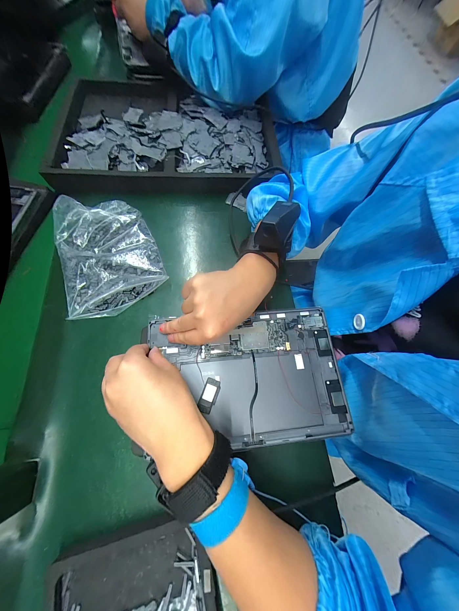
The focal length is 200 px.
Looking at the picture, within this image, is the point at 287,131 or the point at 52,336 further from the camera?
the point at 287,131

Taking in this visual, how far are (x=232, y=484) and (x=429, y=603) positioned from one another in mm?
142

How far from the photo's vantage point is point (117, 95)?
1.450ft

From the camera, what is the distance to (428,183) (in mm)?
178

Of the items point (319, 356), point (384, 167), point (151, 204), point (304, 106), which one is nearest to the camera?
point (384, 167)

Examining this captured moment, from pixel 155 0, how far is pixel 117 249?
1.504 ft

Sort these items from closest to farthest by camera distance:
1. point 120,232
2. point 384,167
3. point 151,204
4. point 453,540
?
point 453,540 < point 384,167 < point 120,232 < point 151,204

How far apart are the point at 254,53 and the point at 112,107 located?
0.334 meters

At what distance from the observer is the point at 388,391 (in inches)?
8.04

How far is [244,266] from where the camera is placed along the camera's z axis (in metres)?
0.236

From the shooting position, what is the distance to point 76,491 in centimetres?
23.2

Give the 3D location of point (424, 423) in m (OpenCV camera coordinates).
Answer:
(0.164, 0.100, 0.168)

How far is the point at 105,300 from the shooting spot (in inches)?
12.07

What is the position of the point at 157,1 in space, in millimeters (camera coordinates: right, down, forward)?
(-130, -549, 359)

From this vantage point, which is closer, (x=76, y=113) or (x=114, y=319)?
(x=114, y=319)

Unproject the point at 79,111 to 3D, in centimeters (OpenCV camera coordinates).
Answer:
(-31.3, -40.6, 41.6)

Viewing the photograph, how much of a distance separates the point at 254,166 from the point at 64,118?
37.5 centimetres

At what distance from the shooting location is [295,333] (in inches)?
11.41

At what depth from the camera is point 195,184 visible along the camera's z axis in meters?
0.377

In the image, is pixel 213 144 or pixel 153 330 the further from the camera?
pixel 213 144

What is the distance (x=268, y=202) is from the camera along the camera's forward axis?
0.279 m

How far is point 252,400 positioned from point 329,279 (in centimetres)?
21.5

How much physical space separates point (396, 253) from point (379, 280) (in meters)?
0.032
